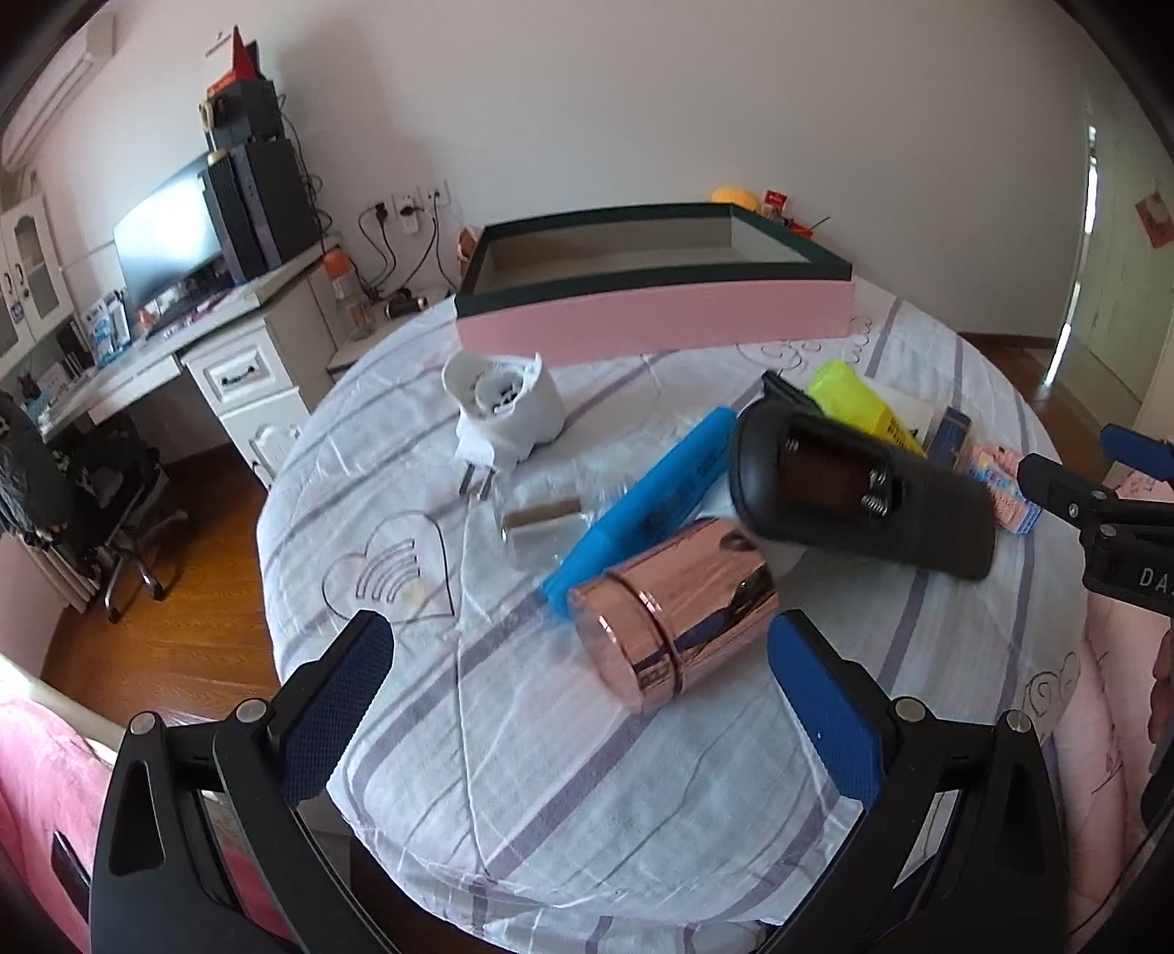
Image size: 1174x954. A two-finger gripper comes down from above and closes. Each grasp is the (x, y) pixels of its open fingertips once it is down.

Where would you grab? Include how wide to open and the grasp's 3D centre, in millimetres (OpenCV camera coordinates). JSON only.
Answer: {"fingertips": [[438, 440], [581, 398]], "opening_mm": 76, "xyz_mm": [-34, -33, 225]}

